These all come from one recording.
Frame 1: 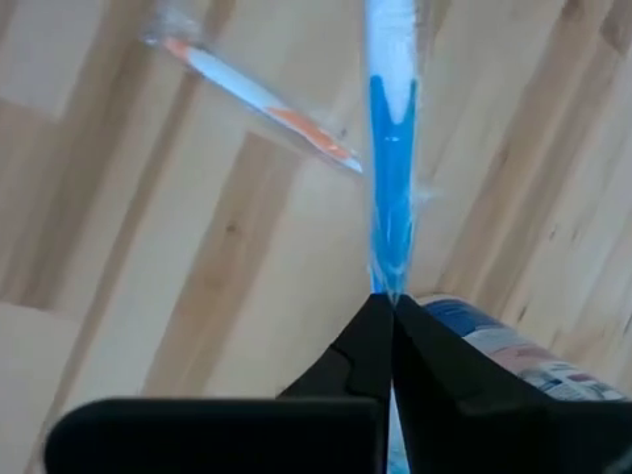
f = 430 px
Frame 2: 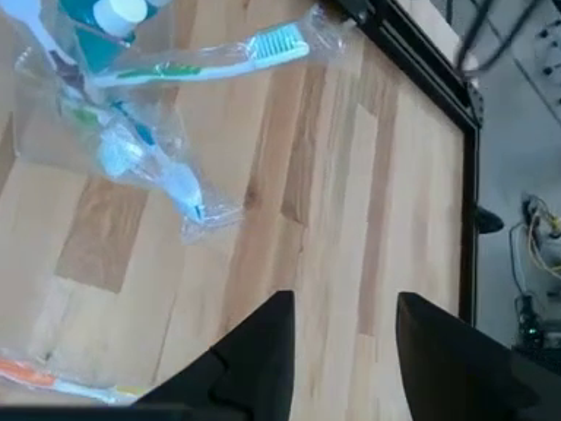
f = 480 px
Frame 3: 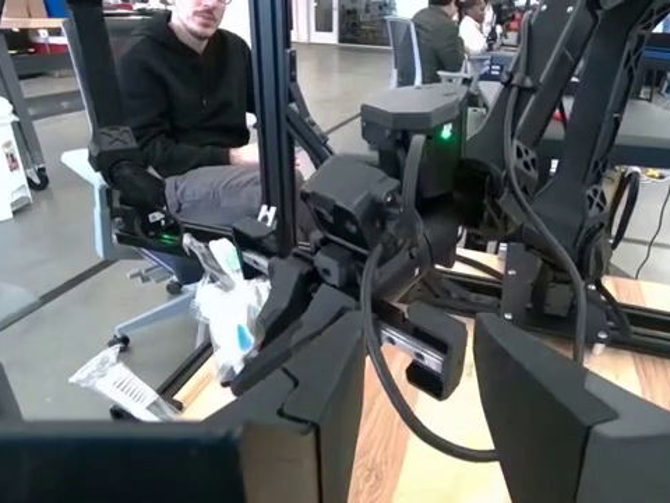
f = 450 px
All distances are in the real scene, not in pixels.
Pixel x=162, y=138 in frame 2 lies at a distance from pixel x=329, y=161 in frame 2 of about 203 mm.
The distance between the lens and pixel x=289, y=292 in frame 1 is 290 mm.
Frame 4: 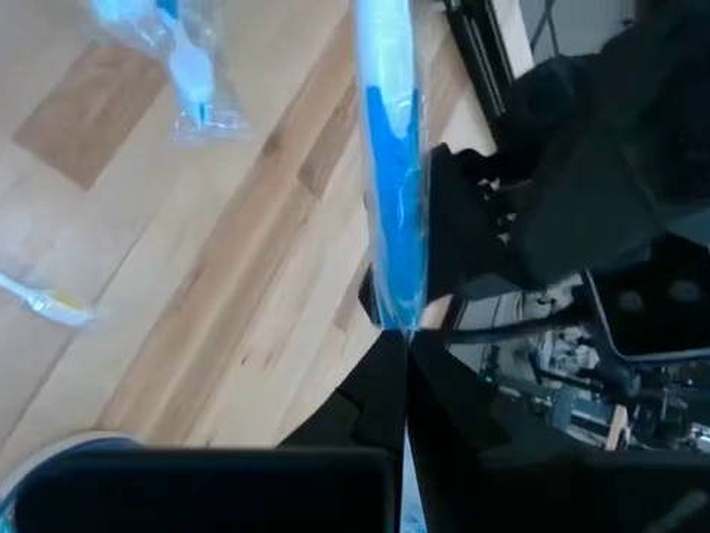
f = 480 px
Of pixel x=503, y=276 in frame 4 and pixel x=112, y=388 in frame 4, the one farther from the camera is pixel x=112, y=388 in frame 4.
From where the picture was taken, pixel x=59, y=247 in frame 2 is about 313 mm away.
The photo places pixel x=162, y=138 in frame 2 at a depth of 383 mm.
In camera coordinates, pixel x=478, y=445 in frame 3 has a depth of 400 mm.
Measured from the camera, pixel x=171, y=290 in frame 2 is 362 mm away.
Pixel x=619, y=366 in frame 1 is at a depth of 435 mm.
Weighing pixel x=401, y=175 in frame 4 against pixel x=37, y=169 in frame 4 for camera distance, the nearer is pixel x=401, y=175 in frame 4.
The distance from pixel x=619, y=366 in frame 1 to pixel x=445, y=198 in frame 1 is 313 mm.
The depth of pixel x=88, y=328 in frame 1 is 255 mm.
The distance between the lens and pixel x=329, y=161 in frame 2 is 523 mm.
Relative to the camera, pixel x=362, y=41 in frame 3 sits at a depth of 4789 mm.
